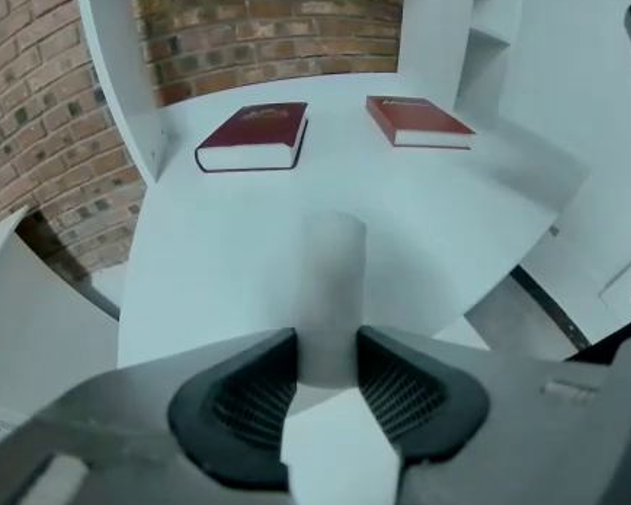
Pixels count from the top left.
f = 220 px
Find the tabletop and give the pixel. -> (217, 262)
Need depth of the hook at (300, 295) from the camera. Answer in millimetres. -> Can't see any hook.
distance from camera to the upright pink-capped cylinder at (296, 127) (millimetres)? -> No upright pink-capped cylinder visible.
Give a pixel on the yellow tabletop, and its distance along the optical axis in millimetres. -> Not in the image.
